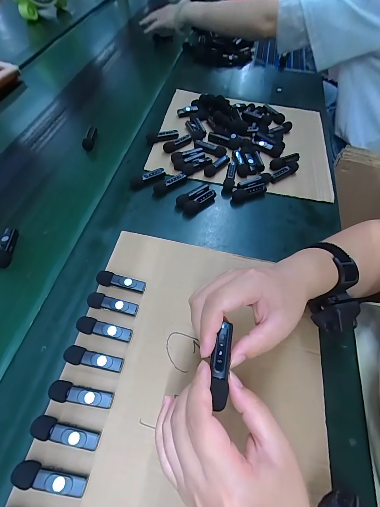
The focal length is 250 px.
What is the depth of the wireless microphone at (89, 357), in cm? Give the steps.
Opposite edges: (64, 352), (121, 368)
Physical size across the line of sight ≈ 6.8 cm
Apparent size = sqrt((121 - 64)^2 + (368 - 352)^2) = 59 px
Depth = focal length * physical size / apparent size = 250 * 6.8 / 59 = 28.8 cm
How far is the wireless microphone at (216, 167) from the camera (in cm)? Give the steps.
Opposite edges: (204, 175), (229, 157)
Physical size across the line of sight ≈ 5.7 cm
Apparent size = sqrt((229 - 204)^2 + (175 - 157)^2) = 31 px
Depth = focal length * physical size / apparent size = 250 * 5.7 / 31 = 46.0 cm
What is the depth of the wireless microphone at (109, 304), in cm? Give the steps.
Opposite edges: (87, 298), (138, 308)
Physical size across the line of sight ≈ 6.5 cm
Apparent size = sqrt((138 - 87)^2 + (308 - 298)^2) = 52 px
Depth = focal length * physical size / apparent size = 250 * 6.5 / 52 = 31.2 cm
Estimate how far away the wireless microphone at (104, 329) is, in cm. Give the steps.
Opposite edges: (76, 322), (131, 338)
Physical size across the line of sight ≈ 6.8 cm
Apparent size = sqrt((131 - 76)^2 + (338 - 322)^2) = 57 px
Depth = focal length * physical size / apparent size = 250 * 6.8 / 57 = 29.8 cm
